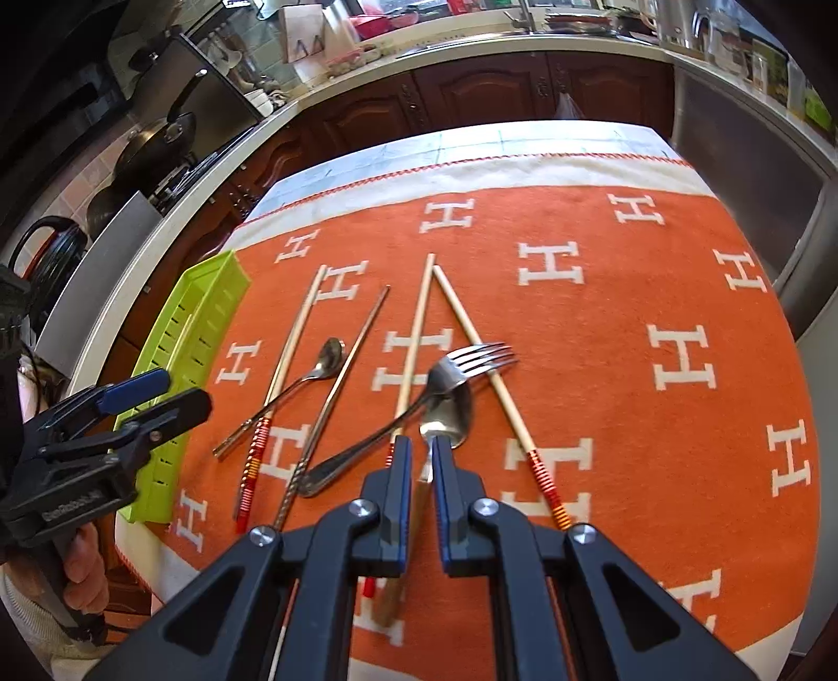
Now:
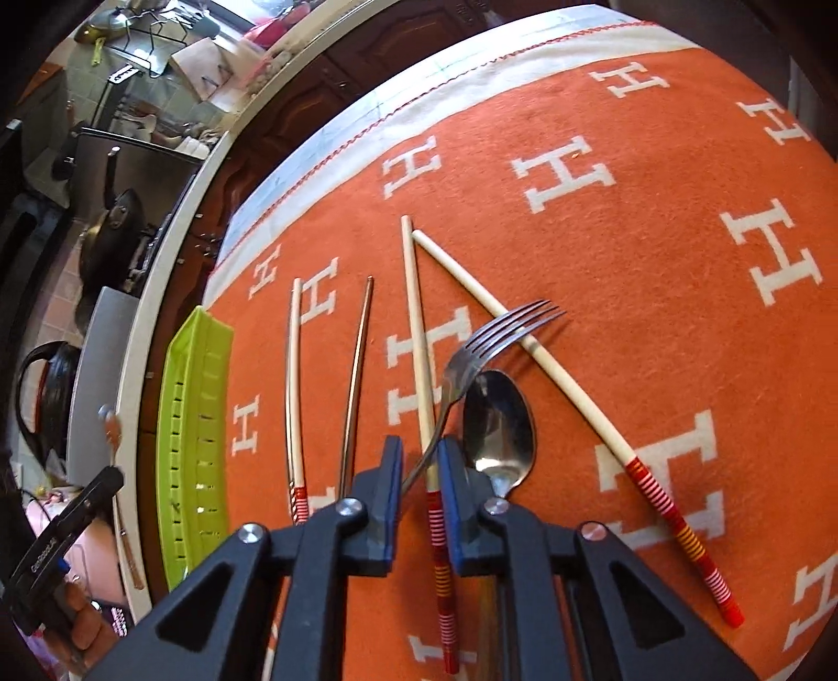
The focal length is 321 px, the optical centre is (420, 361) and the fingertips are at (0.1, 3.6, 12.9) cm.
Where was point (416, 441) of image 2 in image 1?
[390, 407]
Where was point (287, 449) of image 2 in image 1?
[270, 387]
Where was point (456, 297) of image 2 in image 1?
[448, 321]
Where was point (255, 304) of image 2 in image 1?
[280, 268]
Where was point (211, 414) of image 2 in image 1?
[209, 341]
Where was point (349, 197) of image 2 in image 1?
[391, 218]
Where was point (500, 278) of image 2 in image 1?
[481, 319]
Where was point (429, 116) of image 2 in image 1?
[476, 180]
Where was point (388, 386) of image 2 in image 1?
[379, 364]
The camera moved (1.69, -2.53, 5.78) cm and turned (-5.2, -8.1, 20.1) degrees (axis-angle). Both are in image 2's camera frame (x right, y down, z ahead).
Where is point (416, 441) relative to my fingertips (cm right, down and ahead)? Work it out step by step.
Same point in image 1: (390, 407)
Lens distortion: small
With the camera's turn undone = (390, 407) rotated by (5.2, 8.1, -20.1) degrees = (447, 378)
Shift in y = 378 - 441 = -63 px
Pixels from centre = 378 - 361 = 17 px
Depth = (focal length * move down - pixels from centre * move ahead) / shift = (321 * (-2.53) - 17 * 5.78) / (-63) = (-812.13 - 98.26) / (-63) = -910.39 / (-63) = 14.5 cm
Right of the camera = (x - centre x) * depth / focal length = (416 - 420) * 14.5 / 321 = -0.2 cm
Down from the camera = (y - centre y) * depth / focal length = (441 - 361) * 14.5 / 321 = 3.6 cm
Offset = (right, down, depth) - fingertips = (-0.2, 3.6, 14.5) - (0.1, 3.6, 12.9) = (-0.3, 0.0, 1.6) cm
Is that point where the fingertips would close? maybe
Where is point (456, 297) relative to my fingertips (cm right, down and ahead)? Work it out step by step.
Same point in image 1: (448, 321)
Lens distortion: small
With the camera's turn undone = (448, 321) rotated by (5.2, 8.1, -20.1) degrees = (473, 275)
Shift in y = 275 - 297 = -22 px
Pixels from centre = 275 - 361 = -86 px
Depth = (focal length * move down - pixels from centre * move ahead) / shift = (321 * (-2.53) - (-86) * 5.78) / (-22) = (-812.13 - (-497.08)) / (-22) = -315.05 / (-22) = 14.3 cm
Right of the camera = (x - centre x) * depth / focal length = (456 - 420) * 14.3 / 321 = 1.6 cm
Down from the camera = (y - centre y) * depth / focal length = (297 - 361) * 14.3 / 321 = -2.9 cm
Offset = (right, down, depth) - fingertips = (1.6, -2.9, 14.3) - (0.1, 3.6, 12.9) = (1.5, -6.5, 1.4) cm
Is that point where the fingertips would close? no
